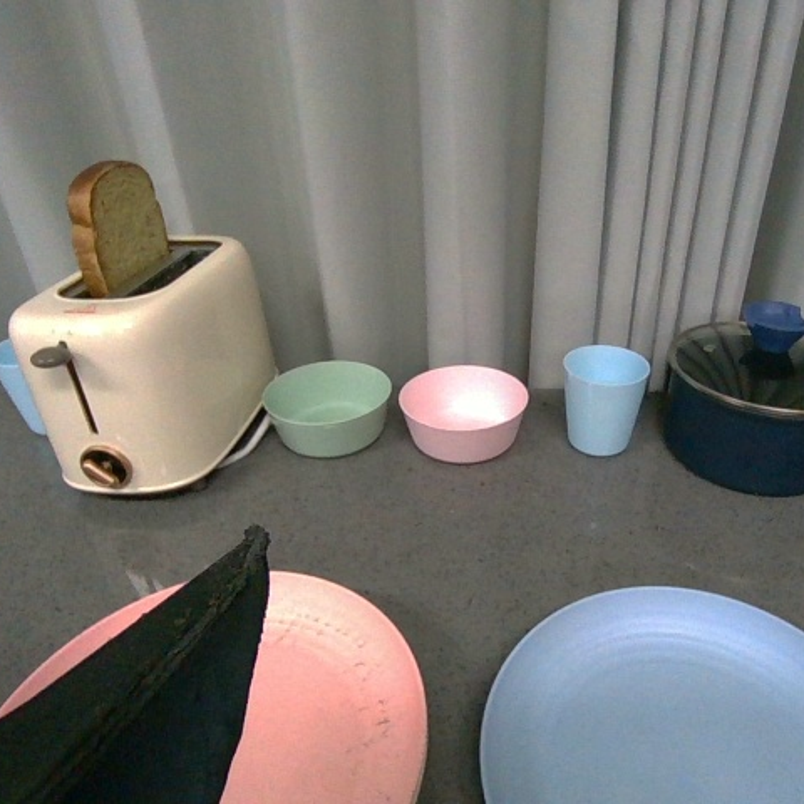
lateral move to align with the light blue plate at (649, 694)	3.5 inches to the right
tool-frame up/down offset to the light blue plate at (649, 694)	10.6 inches down
